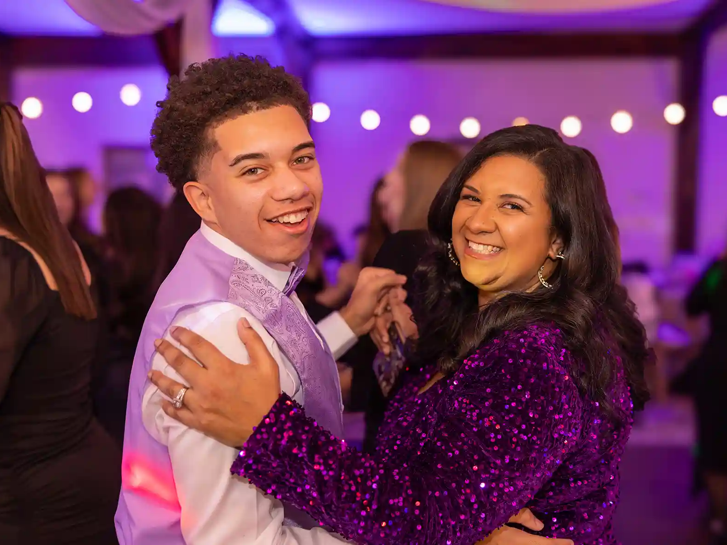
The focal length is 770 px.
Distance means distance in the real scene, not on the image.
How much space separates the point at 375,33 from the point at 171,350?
7814 millimetres

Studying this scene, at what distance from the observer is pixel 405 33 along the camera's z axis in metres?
8.44

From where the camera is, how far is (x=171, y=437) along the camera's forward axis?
3.75 ft

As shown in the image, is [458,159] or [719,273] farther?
[719,273]

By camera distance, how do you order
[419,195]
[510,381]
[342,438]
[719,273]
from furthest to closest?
[719,273] > [419,195] > [342,438] > [510,381]

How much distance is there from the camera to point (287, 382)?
126 centimetres

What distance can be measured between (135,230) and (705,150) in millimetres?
6573

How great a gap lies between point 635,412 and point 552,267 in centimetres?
40

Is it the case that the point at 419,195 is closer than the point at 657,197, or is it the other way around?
the point at 419,195

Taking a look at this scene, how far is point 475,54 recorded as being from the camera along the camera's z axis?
8.37 m

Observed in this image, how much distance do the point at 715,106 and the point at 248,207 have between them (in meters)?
6.88

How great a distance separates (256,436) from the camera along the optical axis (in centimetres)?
111

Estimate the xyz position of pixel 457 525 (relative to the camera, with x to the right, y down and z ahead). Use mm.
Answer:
(137, 368, 1123)

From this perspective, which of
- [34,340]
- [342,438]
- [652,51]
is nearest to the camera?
[342,438]

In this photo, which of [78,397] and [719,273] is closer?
[78,397]

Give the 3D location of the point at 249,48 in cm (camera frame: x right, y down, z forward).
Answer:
(-120, -238, 827)

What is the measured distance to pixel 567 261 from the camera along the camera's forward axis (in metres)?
1.41

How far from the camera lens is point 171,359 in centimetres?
112

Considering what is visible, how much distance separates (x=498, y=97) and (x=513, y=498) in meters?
7.60

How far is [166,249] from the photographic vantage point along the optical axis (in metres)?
2.24

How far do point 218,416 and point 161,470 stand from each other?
7.3 inches

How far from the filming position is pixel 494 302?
4.68 ft

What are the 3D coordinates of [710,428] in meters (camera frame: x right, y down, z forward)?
(1.71, 0.77, 3.74)
